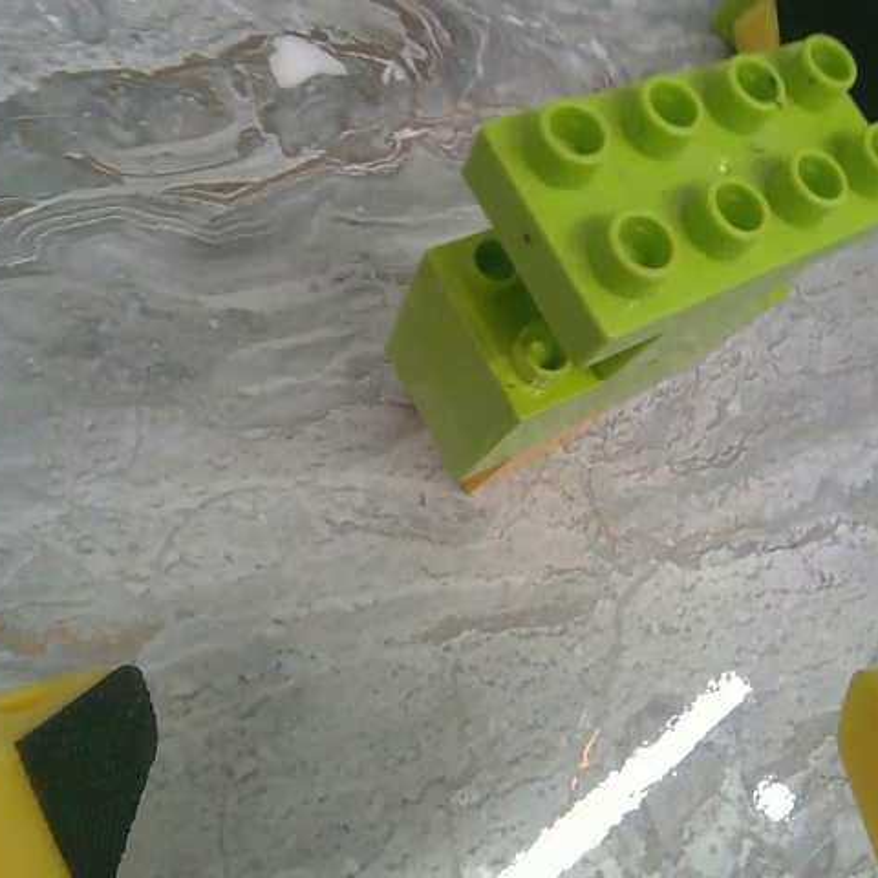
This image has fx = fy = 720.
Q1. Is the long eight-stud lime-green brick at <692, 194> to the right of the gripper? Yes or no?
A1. yes

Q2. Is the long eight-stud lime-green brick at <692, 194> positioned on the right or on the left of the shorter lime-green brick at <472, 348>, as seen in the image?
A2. right

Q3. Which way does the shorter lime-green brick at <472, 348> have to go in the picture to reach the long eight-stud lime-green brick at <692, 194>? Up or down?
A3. up

